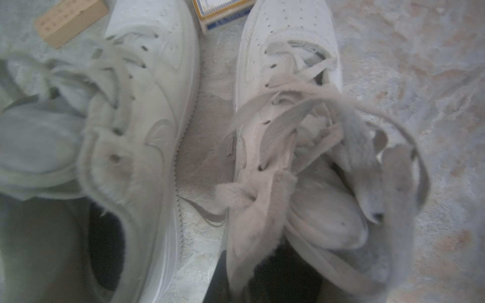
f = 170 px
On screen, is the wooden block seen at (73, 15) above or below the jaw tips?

Above.

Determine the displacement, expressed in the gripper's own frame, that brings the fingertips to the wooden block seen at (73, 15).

17.2 cm to the left / 13.5 cm up / 16.4 cm forward.

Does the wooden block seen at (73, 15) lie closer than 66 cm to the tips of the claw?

Yes.

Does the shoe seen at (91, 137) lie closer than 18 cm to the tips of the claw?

Yes.

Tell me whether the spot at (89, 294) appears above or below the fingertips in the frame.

Below.

